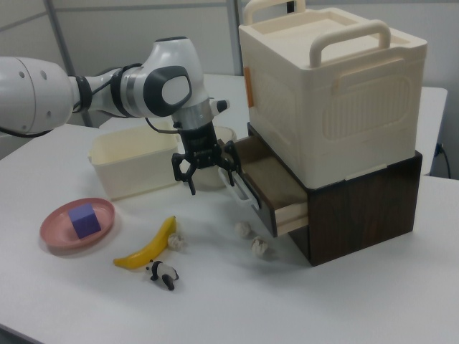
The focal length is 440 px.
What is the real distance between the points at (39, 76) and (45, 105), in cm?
4.0
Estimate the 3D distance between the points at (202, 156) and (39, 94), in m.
0.42
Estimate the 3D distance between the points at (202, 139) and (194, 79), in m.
0.13
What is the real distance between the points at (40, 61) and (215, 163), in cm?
43.5
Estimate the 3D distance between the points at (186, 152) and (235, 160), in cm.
10.8
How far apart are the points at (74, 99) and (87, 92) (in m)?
0.15
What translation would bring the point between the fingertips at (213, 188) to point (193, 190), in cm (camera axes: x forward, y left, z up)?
-1.1, 4.4, -0.4
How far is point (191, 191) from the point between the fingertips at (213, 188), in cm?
5.1
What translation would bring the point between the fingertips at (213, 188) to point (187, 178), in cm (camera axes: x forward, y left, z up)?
-2.8, 5.7, 2.4
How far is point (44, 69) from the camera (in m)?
0.61
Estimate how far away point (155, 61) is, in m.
0.80
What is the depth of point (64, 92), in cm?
62.3
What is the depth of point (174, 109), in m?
0.82
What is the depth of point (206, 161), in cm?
95.8
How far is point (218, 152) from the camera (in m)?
0.95
